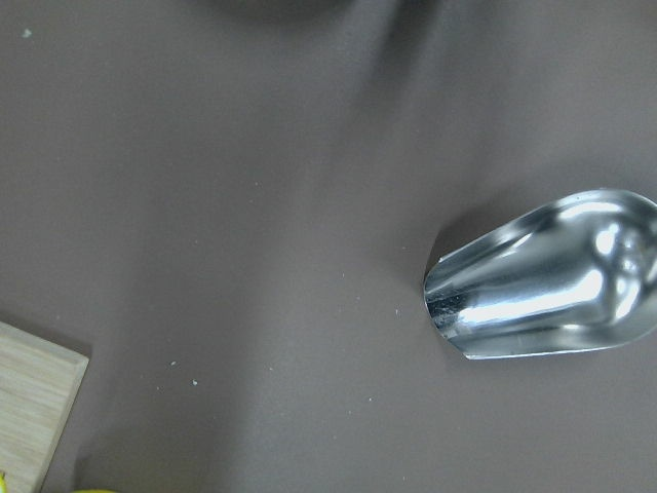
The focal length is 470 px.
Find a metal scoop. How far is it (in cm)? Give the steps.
Pixel: (562, 279)
Opposite edges: (537, 209), (548, 353)
Size in pixels = sqrt((548 - 537)^2 + (353 - 209)^2) = 144 px
Actual size: about 9.1 cm
Depth = focal length * actual size / size in pixels = 470 * 9.1 / 144 = 29.7 cm
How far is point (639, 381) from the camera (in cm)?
32.0
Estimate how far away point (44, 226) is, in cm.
30.4
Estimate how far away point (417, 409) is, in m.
0.319
